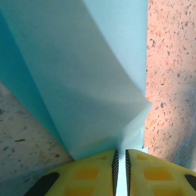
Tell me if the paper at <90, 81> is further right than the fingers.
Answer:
No
